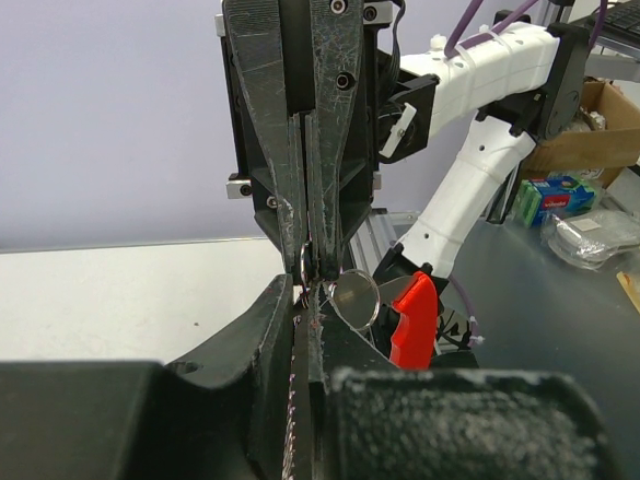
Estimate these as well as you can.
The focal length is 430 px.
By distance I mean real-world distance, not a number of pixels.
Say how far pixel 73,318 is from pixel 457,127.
approximately 710 mm
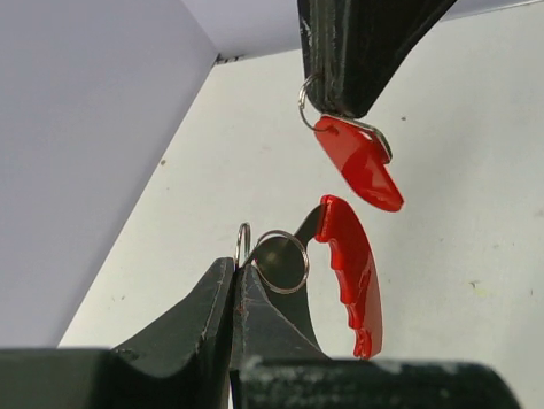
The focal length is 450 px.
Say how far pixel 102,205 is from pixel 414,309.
approximately 552 mm
